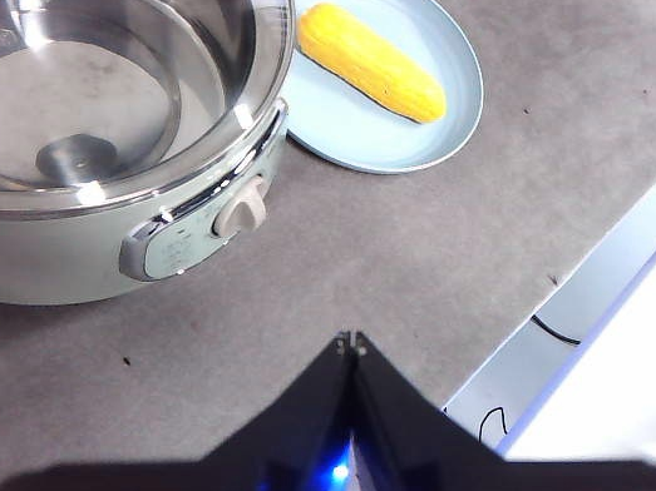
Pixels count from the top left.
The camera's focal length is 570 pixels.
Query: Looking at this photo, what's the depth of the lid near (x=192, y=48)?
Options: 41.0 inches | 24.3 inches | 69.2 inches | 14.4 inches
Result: 14.4 inches
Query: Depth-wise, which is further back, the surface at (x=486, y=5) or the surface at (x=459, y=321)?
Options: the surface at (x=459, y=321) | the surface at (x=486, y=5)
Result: the surface at (x=486, y=5)
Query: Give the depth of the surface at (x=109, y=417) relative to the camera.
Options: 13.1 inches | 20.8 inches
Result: 13.1 inches
